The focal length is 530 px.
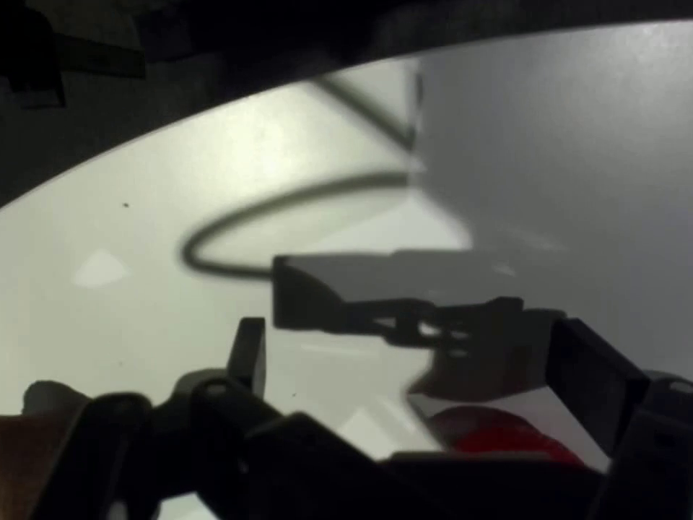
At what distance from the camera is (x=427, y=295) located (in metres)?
0.188

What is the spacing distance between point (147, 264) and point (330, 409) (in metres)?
0.088

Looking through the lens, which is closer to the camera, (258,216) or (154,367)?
(258,216)

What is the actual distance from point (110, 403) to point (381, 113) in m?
0.117

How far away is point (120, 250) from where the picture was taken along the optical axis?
0.191 metres

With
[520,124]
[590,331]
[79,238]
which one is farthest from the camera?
[79,238]

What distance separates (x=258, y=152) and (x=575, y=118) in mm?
100

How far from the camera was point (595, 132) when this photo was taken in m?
0.168

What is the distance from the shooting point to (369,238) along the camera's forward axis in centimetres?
18.3

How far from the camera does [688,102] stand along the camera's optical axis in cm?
16.5

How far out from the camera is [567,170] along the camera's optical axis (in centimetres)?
17.2

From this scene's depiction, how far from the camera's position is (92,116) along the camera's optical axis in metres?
0.957

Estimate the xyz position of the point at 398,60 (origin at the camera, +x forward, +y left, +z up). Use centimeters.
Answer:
(16.6, -1.6, 6.2)

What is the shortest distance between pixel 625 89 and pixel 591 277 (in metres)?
0.059

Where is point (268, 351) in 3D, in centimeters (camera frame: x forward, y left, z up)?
(19.9, 3.0, -3.5)

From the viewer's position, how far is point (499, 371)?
7.64 inches

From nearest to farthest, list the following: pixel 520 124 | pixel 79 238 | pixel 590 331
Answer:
pixel 590 331
pixel 520 124
pixel 79 238

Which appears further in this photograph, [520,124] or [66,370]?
[66,370]

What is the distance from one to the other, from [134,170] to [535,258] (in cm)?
14.0

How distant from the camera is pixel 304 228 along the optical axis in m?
0.184

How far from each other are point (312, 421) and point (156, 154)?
0.398 ft

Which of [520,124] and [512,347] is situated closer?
[520,124]

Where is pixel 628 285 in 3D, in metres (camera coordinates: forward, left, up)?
(0.181, -0.092, -0.008)
